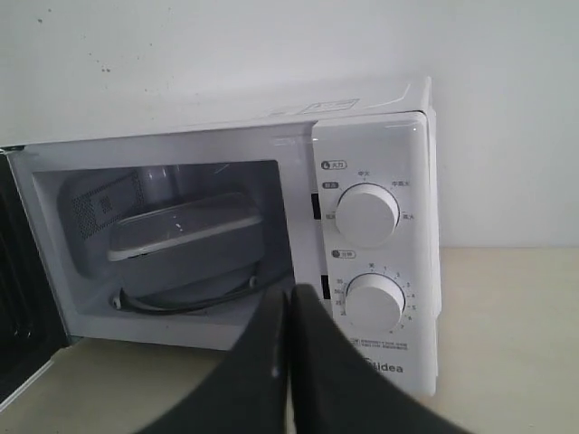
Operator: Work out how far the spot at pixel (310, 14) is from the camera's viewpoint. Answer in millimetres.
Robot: 562 millimetres
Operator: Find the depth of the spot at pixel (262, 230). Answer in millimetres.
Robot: 547 millimetres
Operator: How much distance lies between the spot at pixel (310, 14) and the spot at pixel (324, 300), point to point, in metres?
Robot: 0.362 metres
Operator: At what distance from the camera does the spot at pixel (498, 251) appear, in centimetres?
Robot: 62.9 centimetres
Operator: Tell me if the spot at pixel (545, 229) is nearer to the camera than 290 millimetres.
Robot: Nope
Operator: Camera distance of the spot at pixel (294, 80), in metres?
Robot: 0.608 metres
